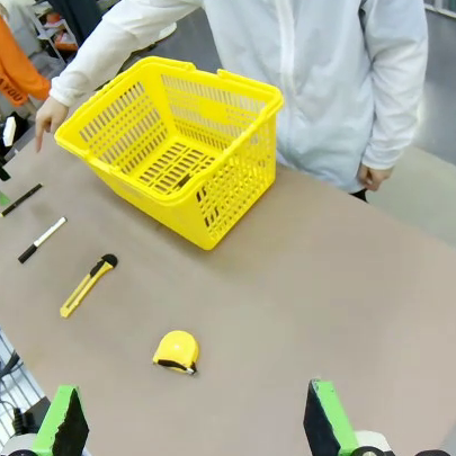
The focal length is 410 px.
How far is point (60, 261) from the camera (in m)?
0.786
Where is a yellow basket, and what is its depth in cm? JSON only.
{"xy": [228, 197], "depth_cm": 61.7}
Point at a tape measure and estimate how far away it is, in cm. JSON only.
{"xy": [177, 352], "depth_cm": 58.5}
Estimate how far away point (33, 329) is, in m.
0.720
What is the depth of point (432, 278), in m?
0.549
